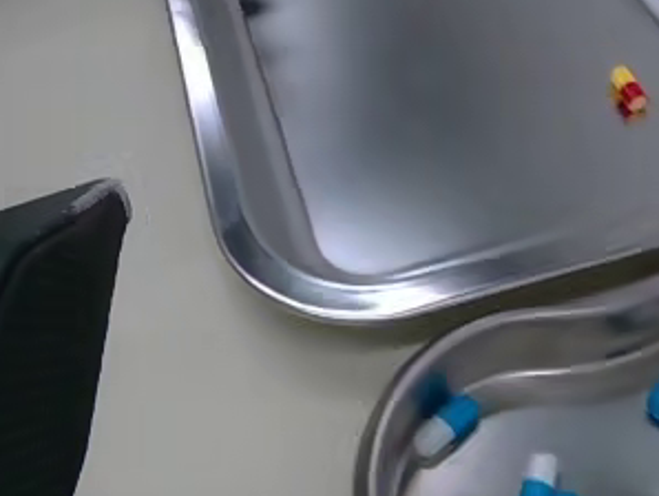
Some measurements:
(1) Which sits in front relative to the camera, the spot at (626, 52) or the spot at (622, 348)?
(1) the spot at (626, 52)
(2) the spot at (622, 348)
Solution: 2
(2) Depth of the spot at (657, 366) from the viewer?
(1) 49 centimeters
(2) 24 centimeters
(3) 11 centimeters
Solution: 2
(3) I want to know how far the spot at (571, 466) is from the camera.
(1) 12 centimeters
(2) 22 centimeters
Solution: 2
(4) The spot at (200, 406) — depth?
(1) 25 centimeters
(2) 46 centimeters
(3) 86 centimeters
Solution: 1
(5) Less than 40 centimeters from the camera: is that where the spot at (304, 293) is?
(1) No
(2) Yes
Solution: 2
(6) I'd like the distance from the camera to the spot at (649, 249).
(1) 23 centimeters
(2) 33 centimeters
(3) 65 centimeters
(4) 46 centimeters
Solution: 1
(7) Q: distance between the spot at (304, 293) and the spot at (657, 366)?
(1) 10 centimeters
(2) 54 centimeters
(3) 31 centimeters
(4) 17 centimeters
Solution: 1
